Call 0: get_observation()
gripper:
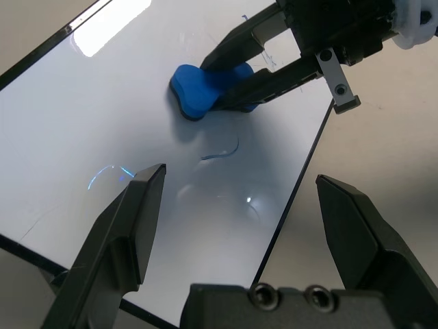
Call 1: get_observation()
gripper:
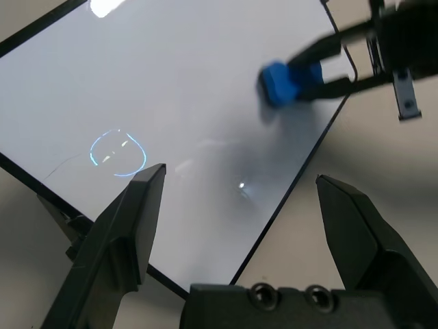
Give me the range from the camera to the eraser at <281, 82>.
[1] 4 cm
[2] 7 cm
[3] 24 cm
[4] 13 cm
3
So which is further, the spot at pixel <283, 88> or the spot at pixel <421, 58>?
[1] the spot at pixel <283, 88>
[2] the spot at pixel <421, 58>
1
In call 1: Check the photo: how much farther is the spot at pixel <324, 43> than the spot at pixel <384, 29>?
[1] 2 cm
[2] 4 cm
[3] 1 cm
2
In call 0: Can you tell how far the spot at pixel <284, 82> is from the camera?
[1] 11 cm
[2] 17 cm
2
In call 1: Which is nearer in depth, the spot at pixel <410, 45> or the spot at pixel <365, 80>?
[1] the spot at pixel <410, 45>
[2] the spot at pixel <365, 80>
1
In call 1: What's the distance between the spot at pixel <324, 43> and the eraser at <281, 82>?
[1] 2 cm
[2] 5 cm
2
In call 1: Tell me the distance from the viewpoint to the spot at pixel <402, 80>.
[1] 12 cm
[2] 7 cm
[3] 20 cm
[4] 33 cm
3
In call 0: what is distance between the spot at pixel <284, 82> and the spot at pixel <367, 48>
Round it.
5 cm
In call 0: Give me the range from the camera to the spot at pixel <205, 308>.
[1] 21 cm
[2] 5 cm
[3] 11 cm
2
